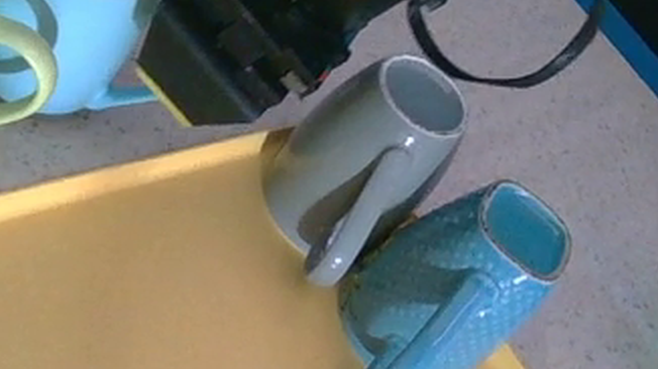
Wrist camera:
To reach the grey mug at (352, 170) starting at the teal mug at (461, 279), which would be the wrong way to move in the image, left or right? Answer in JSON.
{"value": "right"}

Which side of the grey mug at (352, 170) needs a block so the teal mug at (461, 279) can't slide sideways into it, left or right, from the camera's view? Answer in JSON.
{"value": "right"}

